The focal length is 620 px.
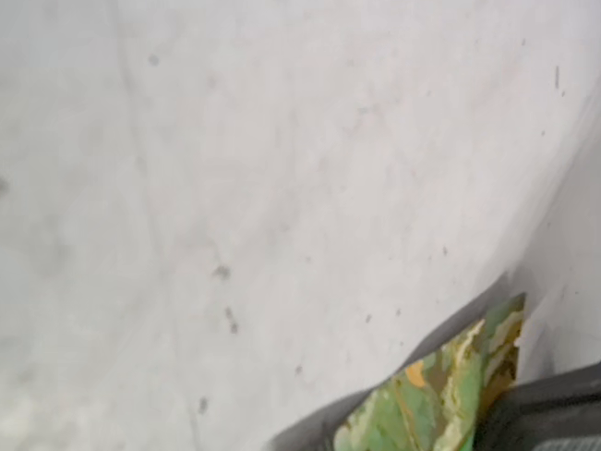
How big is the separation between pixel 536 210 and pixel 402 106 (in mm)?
70

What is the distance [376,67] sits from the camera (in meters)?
0.08

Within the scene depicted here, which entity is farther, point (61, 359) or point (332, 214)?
point (332, 214)

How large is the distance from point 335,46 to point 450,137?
31mm

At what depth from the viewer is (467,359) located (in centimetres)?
11.5

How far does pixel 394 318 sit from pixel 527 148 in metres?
0.06

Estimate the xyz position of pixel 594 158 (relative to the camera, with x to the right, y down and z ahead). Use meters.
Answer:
(0.082, -0.017, 0.174)

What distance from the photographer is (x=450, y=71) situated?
0.301ft

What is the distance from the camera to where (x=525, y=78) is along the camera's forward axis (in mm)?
118

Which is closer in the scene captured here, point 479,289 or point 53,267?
point 53,267

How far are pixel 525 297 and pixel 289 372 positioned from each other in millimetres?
89

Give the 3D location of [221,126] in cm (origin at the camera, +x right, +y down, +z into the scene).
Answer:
(-0.7, -0.8, 5.9)

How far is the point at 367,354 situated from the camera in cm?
8.5

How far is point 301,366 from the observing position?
0.07 meters

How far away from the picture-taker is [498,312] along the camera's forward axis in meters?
0.13

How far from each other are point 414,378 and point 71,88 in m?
0.07

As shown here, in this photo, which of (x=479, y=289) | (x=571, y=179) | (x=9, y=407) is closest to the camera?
(x=9, y=407)

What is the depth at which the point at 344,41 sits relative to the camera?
71 millimetres

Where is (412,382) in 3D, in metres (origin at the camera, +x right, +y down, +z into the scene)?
(0.018, 0.024, 0.098)

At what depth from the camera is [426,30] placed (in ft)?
0.28

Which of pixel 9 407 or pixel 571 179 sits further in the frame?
pixel 571 179

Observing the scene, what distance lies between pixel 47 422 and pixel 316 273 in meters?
0.03

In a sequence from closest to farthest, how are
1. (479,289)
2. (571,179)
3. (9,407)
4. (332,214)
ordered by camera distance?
(9,407) < (332,214) < (479,289) < (571,179)
